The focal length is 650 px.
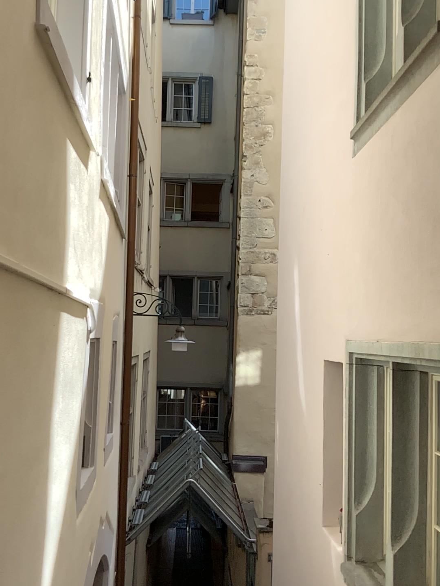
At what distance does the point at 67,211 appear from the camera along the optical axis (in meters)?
3.10

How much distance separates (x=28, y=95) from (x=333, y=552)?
10.7 feet

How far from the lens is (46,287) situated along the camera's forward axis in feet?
8.82

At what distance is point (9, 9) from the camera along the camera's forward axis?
2041mm

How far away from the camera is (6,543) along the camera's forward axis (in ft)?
7.36

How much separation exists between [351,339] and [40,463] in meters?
2.03

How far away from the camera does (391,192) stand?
329cm

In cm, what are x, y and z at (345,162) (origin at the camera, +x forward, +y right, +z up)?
(429, 82, 86)

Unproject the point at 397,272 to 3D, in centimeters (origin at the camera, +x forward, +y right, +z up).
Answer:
(316, 85, 10)

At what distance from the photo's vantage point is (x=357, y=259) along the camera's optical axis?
12.8 feet

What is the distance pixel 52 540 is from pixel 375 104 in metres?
2.81

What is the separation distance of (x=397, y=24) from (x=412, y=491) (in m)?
2.37

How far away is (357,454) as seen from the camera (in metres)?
3.90

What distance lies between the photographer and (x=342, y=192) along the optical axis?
4337 millimetres

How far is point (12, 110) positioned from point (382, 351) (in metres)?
2.11

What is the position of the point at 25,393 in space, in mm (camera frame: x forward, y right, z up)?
(2446, -741, -385)

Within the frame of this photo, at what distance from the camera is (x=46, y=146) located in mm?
2650
